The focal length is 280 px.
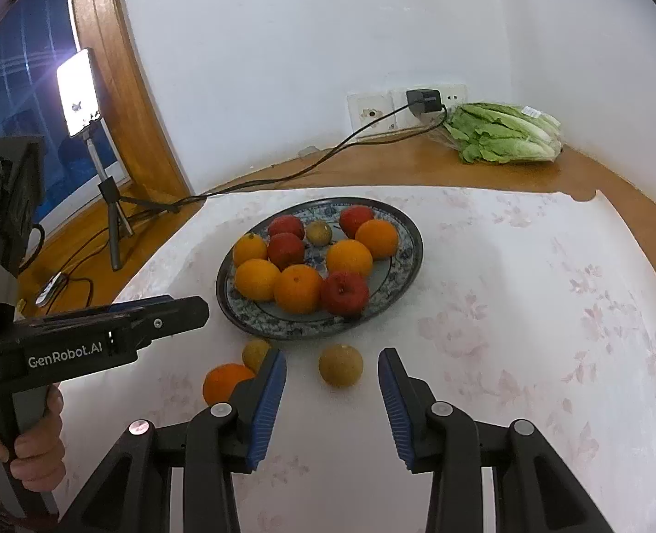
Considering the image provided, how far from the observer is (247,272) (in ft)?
0.686

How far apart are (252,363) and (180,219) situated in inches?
14.45

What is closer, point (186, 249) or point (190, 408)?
point (190, 408)

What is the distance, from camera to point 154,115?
0.376 m

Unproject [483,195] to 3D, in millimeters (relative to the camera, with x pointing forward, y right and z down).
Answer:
(279, 174, -82)

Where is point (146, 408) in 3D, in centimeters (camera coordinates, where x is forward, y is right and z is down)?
(16.7, -14.3, 10.7)

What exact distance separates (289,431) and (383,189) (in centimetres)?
28.2

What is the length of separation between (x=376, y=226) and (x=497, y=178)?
0.226 metres

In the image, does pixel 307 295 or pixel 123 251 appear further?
pixel 123 251

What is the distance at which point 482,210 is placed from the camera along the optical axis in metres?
0.259

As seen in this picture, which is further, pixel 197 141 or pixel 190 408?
pixel 197 141

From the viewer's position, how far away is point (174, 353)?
0.203 m

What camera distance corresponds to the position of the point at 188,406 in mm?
165

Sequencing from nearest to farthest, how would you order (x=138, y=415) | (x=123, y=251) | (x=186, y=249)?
(x=138, y=415) < (x=186, y=249) < (x=123, y=251)

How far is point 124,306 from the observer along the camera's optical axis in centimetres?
14.9

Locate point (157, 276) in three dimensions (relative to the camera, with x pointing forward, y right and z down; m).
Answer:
(0.297, -0.205, 0.010)

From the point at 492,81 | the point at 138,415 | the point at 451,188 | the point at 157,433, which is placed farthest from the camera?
the point at 492,81

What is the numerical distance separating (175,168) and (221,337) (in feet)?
1.268

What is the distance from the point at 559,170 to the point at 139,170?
2.331 ft

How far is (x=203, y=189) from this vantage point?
0.495m

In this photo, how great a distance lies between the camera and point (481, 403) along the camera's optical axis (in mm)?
129

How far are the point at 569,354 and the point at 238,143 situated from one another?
0.542 meters

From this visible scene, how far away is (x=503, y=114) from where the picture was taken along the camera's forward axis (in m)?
0.331
